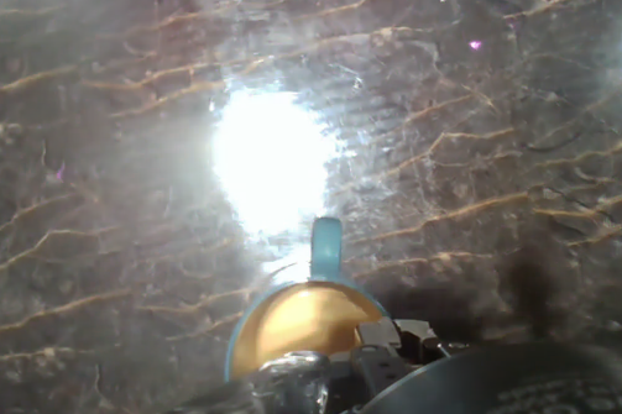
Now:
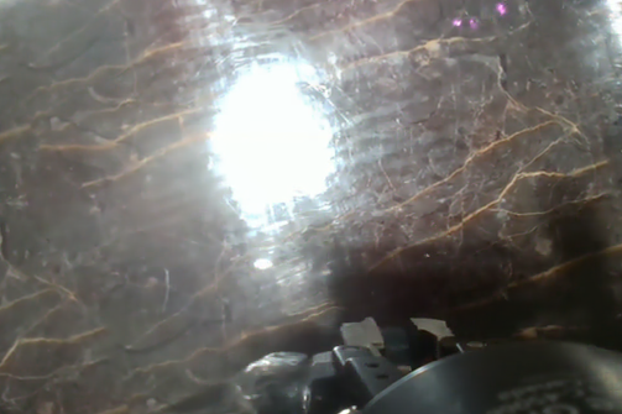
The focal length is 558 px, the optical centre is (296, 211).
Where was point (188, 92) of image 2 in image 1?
[199, 50]
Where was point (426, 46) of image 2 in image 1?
[381, 31]
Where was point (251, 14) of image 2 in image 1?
out of view
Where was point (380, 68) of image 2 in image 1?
[345, 45]
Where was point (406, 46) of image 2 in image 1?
[366, 30]
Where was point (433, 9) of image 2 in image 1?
[388, 4]
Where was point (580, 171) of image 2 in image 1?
[492, 135]
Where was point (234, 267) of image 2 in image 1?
[222, 188]
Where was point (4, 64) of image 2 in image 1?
[61, 19]
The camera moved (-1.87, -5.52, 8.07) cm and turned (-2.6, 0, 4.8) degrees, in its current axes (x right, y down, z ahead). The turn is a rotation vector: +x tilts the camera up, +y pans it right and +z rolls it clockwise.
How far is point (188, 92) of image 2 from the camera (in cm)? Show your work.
Match in image 1: (199, 50)
Lens distortion: small
Without the rotation = (199, 50) rotated by (2.6, 0, -4.8) degrees = (183, 31)
Shift in y = 31 - 92 = -61 px
Pixels from centre = 31 - 211 = -180 px
Depth = (focal length * move down - pixels from centre * move ahead) / shift = (558 * (-5.52) - (-180) * 8.07) / (-61) = (-3080.16 - (-1452.6)) / (-61) = -1627.56 / (-61) = 26.7 cm
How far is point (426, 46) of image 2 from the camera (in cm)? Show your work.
Match in image 1: (381, 31)
Lens distortion: small
Without the rotation = (381, 31) rotated by (2.6, 0, -4.8) degrees = (366, -4)
Shift in x = 366 - 426 = -60 px
Pixels from centre = 366 - 296 = 70 px
Depth = (focal length * move right - pixels from centre * move ahead) / shift = (558 * (-1.87) - 70 * 8.07) / (-60) = (-1043.46 - 564.9) / (-60) = -1608.36 / (-60) = 26.8 cm
